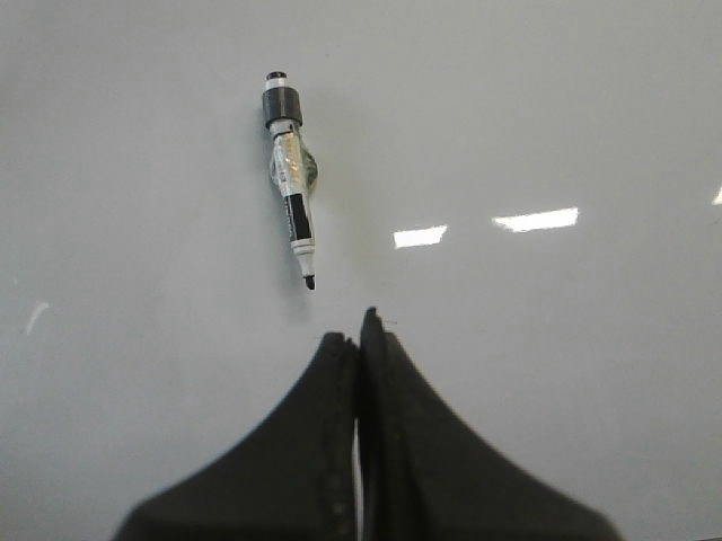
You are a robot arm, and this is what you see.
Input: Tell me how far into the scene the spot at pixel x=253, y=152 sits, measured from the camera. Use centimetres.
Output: 36.7 centimetres
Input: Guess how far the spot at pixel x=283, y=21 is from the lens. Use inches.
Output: 14.8 inches
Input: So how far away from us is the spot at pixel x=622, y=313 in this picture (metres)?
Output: 0.352 metres
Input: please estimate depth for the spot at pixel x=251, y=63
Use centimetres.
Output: 37.4 centimetres
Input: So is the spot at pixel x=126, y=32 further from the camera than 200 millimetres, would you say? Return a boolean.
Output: True
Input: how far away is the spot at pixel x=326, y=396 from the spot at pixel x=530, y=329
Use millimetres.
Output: 284 millimetres
